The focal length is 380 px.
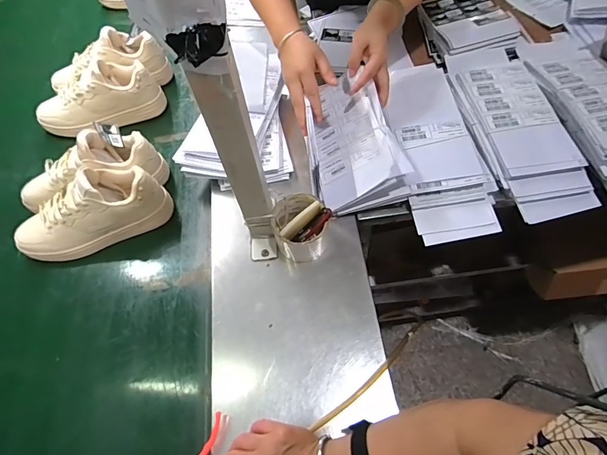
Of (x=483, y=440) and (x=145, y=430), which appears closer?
(x=483, y=440)

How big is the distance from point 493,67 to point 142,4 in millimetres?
664

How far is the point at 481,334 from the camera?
119.5cm

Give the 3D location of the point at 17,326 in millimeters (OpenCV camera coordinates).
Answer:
(-439, 152, 579)

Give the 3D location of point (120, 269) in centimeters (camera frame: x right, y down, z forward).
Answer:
(-30.2, 6.9, 62.3)

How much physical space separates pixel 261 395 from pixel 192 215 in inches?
12.93

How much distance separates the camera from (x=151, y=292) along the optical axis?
60.2cm

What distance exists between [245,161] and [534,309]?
115.5cm

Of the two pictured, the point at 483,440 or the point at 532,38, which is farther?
the point at 532,38

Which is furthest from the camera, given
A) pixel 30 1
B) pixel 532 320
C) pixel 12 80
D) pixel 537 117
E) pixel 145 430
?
pixel 532 320

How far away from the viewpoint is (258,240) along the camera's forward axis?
600mm

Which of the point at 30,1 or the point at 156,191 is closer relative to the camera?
the point at 156,191

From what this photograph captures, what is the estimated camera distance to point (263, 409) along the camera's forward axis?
1.576ft

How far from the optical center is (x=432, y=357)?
1187 millimetres

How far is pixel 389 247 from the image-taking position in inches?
37.24

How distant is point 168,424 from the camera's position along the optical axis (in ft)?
1.643

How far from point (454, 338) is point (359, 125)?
0.874m

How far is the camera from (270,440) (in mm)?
427

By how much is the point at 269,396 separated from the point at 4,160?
28.99 inches

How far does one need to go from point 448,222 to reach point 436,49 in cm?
41.3

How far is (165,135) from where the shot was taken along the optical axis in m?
0.778

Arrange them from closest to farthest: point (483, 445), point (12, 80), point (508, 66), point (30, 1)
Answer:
point (483, 445)
point (508, 66)
point (12, 80)
point (30, 1)

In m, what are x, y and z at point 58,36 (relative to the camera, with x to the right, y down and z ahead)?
(-0.615, -0.480, 0.946)
